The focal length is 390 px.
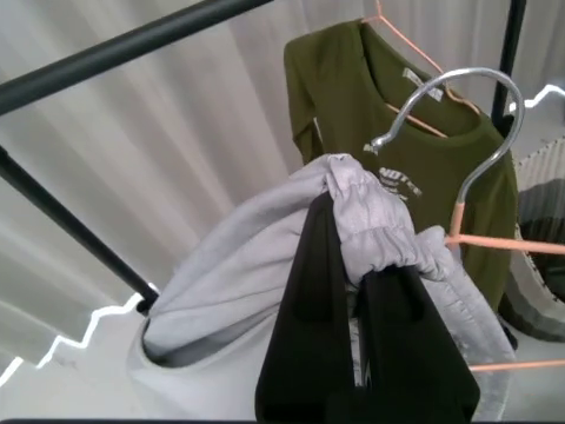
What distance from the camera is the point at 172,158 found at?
127.2 centimetres

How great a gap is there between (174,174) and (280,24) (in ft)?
1.93

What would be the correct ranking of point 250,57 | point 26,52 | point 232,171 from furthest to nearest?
point 232,171
point 250,57
point 26,52

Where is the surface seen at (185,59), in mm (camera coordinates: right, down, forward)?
(-263, -417, 1065)

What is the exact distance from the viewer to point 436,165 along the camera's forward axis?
59.0cm

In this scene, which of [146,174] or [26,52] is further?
[146,174]

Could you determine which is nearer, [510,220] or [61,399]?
[510,220]

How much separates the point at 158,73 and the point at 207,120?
203 mm

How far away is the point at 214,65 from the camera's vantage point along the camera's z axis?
110.4 cm

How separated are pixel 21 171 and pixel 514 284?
1047mm

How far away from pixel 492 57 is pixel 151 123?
4.162ft

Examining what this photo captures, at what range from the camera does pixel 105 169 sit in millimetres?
1219

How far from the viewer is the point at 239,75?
3.761 feet

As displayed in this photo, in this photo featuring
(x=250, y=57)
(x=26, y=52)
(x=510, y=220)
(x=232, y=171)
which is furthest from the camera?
(x=232, y=171)

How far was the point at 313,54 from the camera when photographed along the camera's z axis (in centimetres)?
56.3

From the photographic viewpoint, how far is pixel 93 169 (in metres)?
1.20

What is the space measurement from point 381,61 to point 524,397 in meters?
1.09

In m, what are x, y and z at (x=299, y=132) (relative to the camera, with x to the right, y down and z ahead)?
(0.032, -0.142, 0.686)

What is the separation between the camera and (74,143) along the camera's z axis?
1129mm

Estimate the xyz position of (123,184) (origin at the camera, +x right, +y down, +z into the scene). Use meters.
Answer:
(-0.513, -0.090, 1.278)

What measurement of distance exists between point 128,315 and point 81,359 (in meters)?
0.23

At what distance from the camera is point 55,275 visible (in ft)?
4.61

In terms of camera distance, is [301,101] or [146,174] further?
[146,174]
